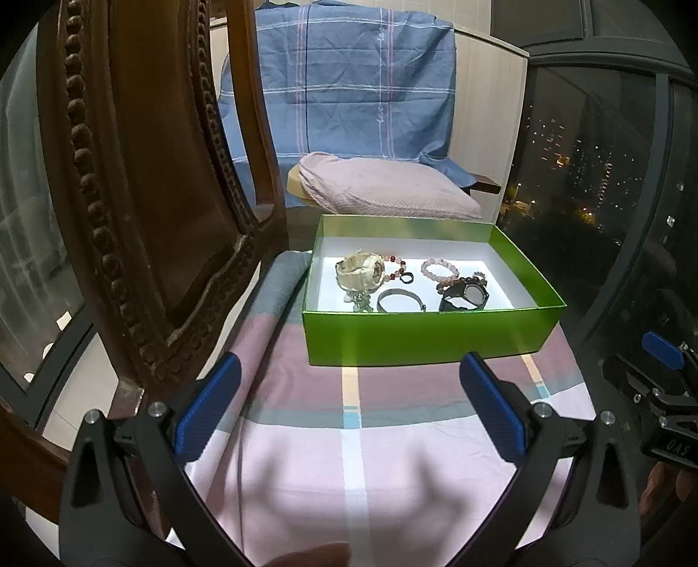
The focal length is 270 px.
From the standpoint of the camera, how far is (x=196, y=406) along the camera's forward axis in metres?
0.07

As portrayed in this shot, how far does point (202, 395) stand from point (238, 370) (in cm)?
2.8

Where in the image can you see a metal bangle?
(399, 301)

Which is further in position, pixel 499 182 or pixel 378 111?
pixel 499 182

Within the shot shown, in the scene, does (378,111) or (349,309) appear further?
(378,111)

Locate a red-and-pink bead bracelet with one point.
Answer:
[395,266]

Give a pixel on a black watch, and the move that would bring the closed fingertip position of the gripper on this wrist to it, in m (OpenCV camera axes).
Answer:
(465, 297), offset (0.154, -0.009, 0.198)

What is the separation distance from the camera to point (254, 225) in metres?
0.27

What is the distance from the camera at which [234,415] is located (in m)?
0.17

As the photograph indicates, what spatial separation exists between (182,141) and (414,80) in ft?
3.32

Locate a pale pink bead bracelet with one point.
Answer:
(439, 268)

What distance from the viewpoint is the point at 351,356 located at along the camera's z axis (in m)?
0.24

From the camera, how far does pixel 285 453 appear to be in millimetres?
175

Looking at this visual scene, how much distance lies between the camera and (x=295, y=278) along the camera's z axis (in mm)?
327

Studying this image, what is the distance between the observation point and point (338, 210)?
0.47 m

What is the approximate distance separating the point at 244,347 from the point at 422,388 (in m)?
0.17

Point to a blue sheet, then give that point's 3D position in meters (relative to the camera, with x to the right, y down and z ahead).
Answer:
(340, 83), at (-0.029, -0.734, 0.823)

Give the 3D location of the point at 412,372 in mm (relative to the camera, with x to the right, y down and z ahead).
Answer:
(63, 94, 248)

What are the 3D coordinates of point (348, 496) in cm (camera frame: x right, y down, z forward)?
(0.0, 16.2, 14.9)

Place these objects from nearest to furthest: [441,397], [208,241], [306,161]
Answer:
[208,241], [441,397], [306,161]

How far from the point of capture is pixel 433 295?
348mm

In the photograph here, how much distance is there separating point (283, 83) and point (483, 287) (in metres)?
0.99

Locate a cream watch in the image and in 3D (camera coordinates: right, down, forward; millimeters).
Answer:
[360,271], at (15, -8, 330)
